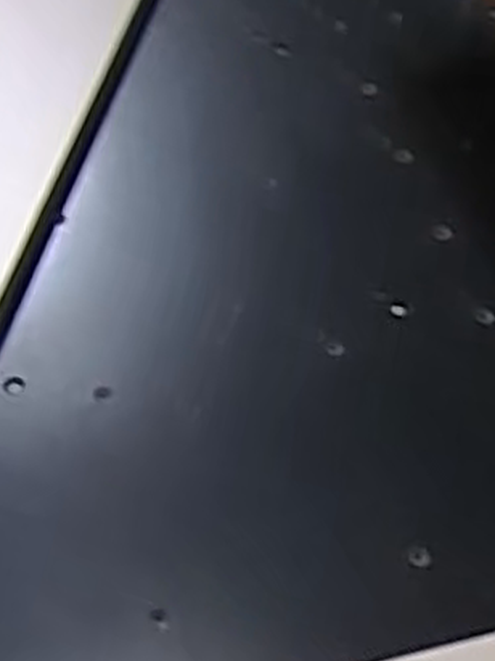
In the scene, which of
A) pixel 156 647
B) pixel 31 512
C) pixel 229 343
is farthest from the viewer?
pixel 229 343

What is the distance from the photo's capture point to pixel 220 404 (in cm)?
62.8

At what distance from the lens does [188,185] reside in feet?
2.500

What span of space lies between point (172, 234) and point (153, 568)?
0.858 feet

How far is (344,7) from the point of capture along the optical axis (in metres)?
0.857

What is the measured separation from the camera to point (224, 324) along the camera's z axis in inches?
26.20

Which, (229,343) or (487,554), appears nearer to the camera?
(487,554)

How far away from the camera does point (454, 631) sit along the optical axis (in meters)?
0.521

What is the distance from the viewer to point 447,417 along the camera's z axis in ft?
2.069

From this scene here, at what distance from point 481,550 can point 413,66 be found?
413mm

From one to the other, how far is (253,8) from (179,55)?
0.070 meters

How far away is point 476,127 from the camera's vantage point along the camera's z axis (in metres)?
0.783

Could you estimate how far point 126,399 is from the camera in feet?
2.056

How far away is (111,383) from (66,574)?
0.411 ft

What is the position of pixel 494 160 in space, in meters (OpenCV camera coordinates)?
(0.173, -0.119, 0.768)

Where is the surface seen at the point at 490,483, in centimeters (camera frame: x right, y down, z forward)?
(13.7, 8.7, 60.1)

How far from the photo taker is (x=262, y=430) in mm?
621

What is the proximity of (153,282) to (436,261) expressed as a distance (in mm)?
185

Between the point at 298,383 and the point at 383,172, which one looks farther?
the point at 383,172

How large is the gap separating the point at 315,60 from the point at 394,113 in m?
0.086

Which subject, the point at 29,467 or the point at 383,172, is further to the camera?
the point at 383,172

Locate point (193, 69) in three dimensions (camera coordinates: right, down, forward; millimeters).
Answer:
(-43, -201, 838)

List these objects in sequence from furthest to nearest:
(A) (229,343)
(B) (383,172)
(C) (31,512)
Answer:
(B) (383,172) > (A) (229,343) > (C) (31,512)
